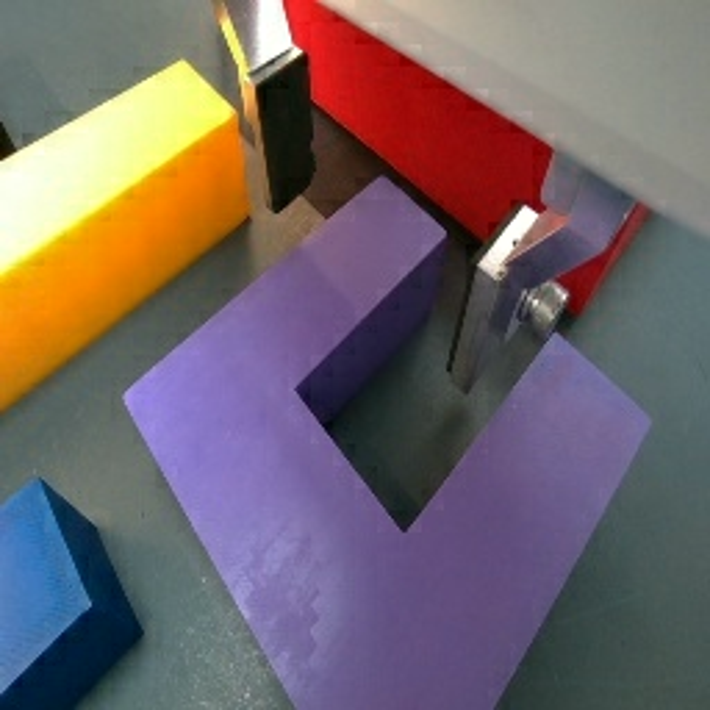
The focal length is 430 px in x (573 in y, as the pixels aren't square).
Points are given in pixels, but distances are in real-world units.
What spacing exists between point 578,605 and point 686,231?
0.453 ft

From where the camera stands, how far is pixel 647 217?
18.7 cm

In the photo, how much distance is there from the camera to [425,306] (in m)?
0.157

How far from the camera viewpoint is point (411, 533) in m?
0.099

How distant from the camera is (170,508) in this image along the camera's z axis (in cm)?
13.1

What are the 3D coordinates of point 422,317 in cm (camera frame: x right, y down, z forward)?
(2.8, -1.0, 16.0)

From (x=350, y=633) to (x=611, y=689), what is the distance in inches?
2.95

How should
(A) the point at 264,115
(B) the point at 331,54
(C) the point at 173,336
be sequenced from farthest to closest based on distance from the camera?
1. (B) the point at 331,54
2. (C) the point at 173,336
3. (A) the point at 264,115

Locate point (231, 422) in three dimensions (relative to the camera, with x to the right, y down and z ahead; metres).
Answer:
(-0.029, 0.013, 0.110)

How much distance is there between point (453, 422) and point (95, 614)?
0.350 ft

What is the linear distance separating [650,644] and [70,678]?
14.8 cm

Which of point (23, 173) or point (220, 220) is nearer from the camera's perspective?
point (23, 173)

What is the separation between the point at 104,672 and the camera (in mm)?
111

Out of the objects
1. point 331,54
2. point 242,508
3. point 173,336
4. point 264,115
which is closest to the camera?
point 242,508

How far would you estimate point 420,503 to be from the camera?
13.3 centimetres

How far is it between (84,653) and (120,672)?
1.7 cm

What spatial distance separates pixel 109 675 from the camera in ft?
0.367

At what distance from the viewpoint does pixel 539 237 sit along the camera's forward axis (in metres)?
0.102

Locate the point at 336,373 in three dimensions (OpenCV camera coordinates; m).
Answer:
(-0.003, 0.004, 0.130)

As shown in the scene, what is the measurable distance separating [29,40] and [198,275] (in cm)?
18.0

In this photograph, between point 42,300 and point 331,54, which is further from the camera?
point 331,54

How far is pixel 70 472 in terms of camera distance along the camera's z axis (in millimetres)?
135

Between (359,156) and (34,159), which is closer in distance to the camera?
(34,159)
